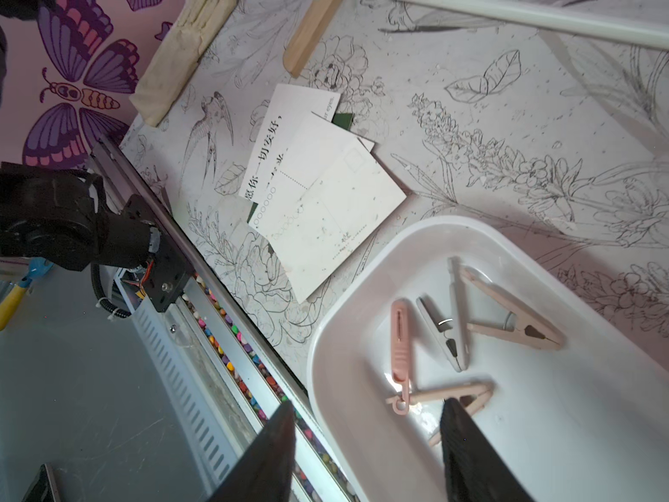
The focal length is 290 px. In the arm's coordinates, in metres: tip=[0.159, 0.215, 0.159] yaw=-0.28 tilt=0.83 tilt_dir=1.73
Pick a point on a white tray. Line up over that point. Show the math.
White tray: pixel (319, 338)
Going straight down, the gripper lands at: (448, 371)
Gap right in the picture ≈ -0.077 m
Gap up in the picture ≈ 0.023 m
Picture right, in the arm's axes = (cos(yaw), sin(yaw)) = (cos(-0.28), sin(-0.28)) = (0.961, -0.276)
Picture up, in the arm's axes = (-sin(yaw), cos(yaw)) = (0.276, 0.961)
Move = gap right × picture right + gap up × picture up = -0.077 × (0.961, -0.276) + 0.023 × (0.276, 0.961) = (-0.068, 0.043) m
Target = tip + move = (0.159, 0.215) + (-0.068, 0.043) = (0.091, 0.258) m
Length of the move = √((-0.068)² + 0.043²) = 0.080 m
Lined up before moving (within 0.02 m)? 0.080 ≥ 0.02, so no
